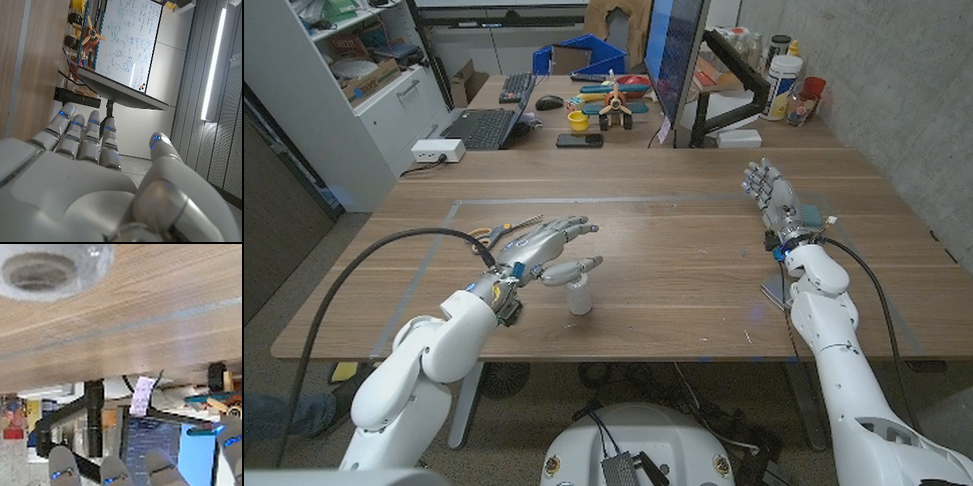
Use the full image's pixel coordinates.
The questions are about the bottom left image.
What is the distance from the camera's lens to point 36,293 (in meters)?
0.144

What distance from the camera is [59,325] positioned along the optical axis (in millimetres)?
494

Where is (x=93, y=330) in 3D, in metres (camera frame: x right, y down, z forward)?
(-0.041, -0.040, 0.523)

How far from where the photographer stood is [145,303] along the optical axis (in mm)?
450

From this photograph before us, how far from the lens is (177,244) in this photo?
0.342m

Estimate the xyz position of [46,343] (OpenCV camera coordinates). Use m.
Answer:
(-0.113, -0.028, 0.556)

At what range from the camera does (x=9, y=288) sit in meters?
0.139

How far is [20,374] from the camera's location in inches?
28.87

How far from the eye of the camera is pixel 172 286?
41.5 cm

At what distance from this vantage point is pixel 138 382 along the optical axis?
0.826 meters

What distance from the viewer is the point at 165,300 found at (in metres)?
0.446
